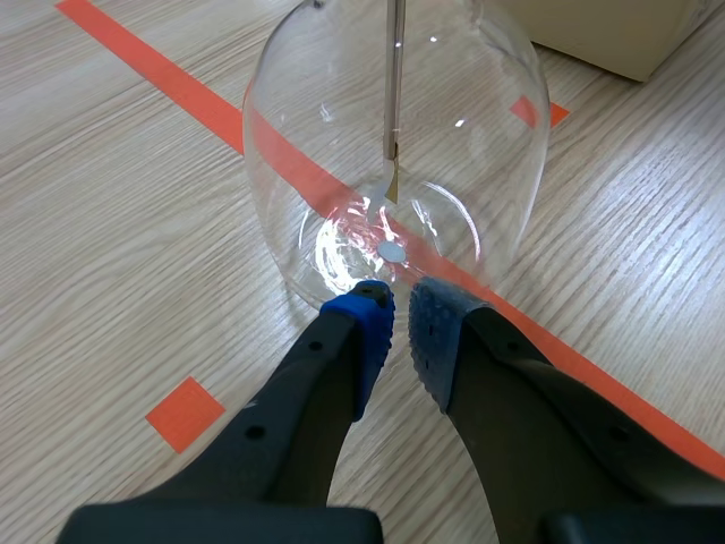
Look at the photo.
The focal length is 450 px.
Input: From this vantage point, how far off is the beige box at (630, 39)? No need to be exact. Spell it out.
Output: Twenty-two centimetres
